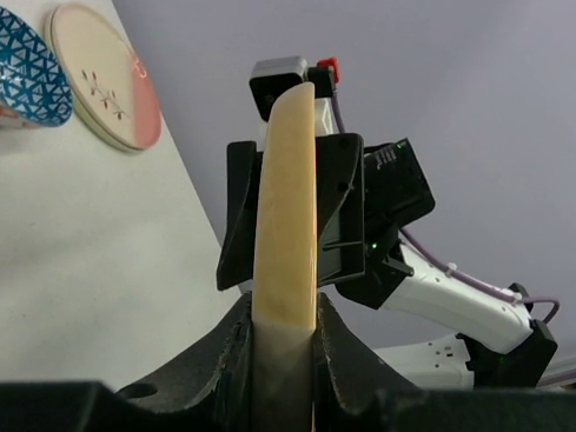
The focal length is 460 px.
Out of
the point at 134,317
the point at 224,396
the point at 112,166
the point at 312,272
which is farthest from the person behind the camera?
the point at 112,166

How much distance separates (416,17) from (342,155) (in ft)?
1.83

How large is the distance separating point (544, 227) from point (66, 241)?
73.2 cm

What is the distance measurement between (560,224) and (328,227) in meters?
0.64

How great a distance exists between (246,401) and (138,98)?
0.70 metres

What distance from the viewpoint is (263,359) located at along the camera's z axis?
0.355 ft

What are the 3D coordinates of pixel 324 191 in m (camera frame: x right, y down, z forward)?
(0.024, -0.016, 0.304)

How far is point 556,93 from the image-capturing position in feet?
2.40

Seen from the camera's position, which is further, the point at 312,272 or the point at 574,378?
the point at 574,378

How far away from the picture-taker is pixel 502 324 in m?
0.49

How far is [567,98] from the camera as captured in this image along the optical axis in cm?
72.8

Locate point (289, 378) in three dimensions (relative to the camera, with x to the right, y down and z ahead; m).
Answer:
(0.000, 0.039, 0.107)

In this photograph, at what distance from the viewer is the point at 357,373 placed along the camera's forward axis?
0.08 m

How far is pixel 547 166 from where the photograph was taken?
75.3 cm

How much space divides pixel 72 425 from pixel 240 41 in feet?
2.83

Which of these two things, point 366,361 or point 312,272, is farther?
point 312,272

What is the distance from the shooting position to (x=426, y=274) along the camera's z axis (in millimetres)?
462

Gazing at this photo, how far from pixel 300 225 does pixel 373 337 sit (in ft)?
2.70

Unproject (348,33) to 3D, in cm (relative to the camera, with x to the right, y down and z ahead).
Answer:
(10.3, -30.8, 79.0)

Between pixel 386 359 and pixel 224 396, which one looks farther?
pixel 386 359

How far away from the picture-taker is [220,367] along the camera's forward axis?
82mm

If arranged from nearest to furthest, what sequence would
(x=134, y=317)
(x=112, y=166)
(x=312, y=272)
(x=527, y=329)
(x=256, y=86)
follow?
(x=312, y=272)
(x=256, y=86)
(x=527, y=329)
(x=134, y=317)
(x=112, y=166)

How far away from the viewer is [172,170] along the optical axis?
0.78 metres
